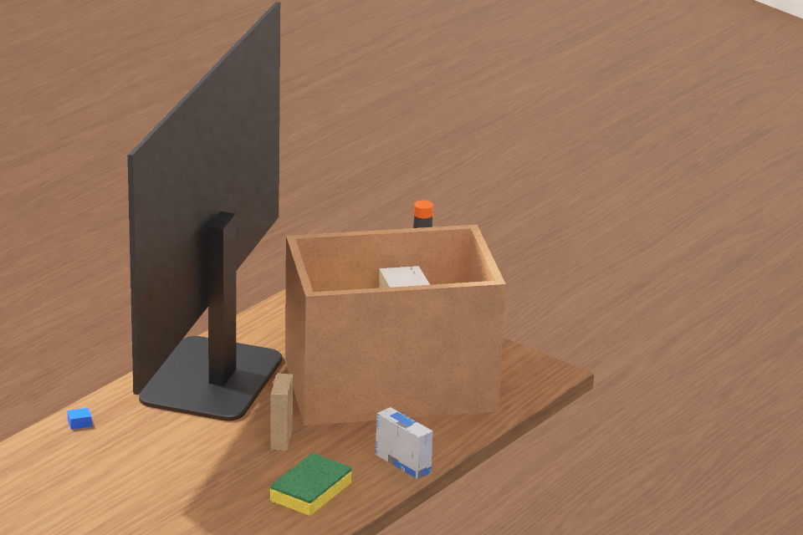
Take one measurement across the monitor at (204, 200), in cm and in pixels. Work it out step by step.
Real size ≈ 52.6 cm
Opposite edges: (203, 76), (206, 416)
Size in the image = sqrt((206 - 203)^2 + (416 - 76)^2) = 340 px
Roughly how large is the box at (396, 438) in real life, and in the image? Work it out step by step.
Real size ≈ 9.6 cm
Opposite edges: (376, 427), (431, 458)
Size in the image = sqrt((431 - 376)^2 + (458 - 427)^2) = 63 px
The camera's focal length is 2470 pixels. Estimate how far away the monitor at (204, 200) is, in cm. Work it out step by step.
Depth = focal length * real size / size in the image = 2470 * 52.6 / 340 = 382.1 cm
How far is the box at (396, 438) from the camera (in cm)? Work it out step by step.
Depth = focal length * real size / size in the image = 2470 * 9.6 / 63 = 376.4 cm
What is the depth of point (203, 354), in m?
3.875
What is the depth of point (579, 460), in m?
5.006
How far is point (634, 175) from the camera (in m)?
6.218
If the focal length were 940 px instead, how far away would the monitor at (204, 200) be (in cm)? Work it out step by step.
Depth = focal length * real size / size in the image = 940 * 52.6 / 340 = 145.4 cm
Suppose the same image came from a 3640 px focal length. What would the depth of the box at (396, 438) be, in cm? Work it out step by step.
Depth = focal length * real size / size in the image = 3640 * 9.6 / 63 = 554.7 cm
